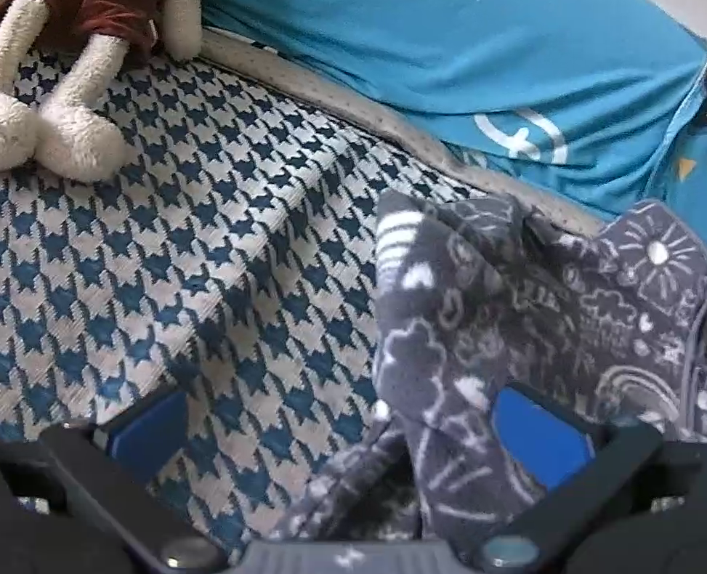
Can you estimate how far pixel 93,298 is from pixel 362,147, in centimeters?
20 cm
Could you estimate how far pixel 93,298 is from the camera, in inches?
9 in
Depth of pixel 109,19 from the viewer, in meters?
0.27 m
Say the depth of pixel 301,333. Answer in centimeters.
25 cm
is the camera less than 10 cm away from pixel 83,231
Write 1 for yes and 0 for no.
0
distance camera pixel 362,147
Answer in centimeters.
35 cm
